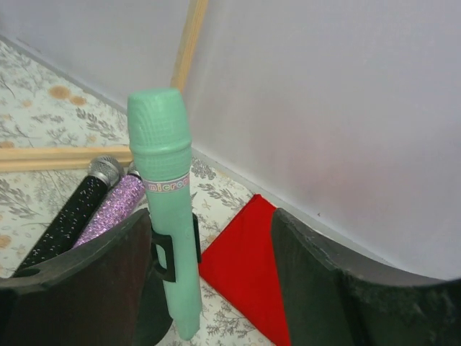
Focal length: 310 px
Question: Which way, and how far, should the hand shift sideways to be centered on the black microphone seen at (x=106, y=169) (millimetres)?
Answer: 160 millimetres to the left

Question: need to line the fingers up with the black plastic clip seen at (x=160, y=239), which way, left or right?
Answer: Left

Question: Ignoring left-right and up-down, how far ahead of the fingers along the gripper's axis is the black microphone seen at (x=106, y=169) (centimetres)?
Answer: 23.0 centimetres

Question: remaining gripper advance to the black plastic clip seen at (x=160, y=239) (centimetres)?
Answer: 3.6 centimetres

